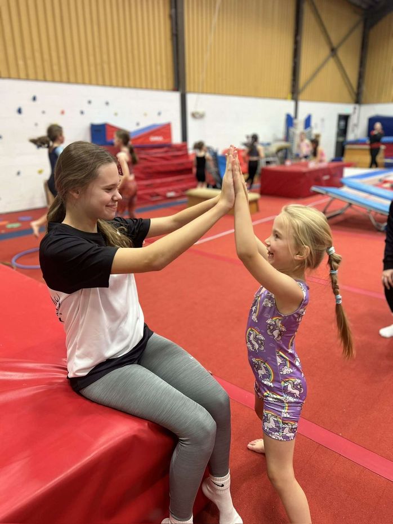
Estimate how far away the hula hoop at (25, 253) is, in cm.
463.5
